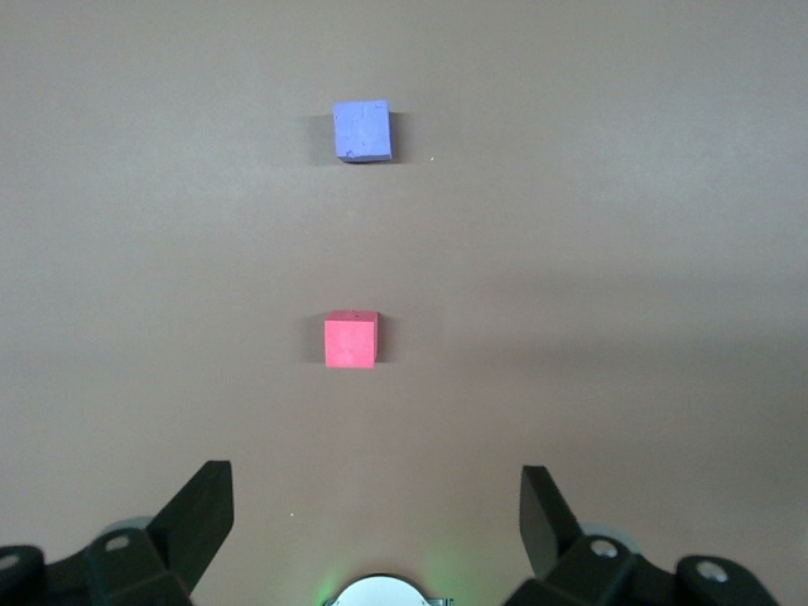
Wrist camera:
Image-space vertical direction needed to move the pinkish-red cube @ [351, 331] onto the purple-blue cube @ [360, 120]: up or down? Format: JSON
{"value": "up"}
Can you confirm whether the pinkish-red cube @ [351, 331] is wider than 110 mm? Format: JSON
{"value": false}
